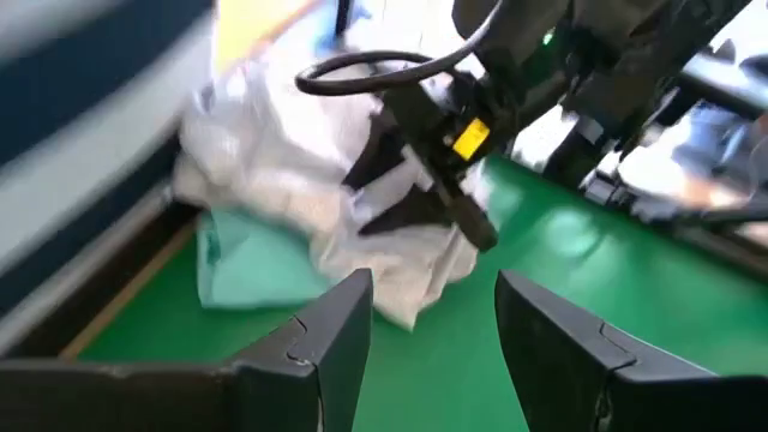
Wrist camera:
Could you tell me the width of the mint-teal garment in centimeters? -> 9.7 centimetres
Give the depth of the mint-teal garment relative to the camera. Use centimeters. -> 32.2 centimetres
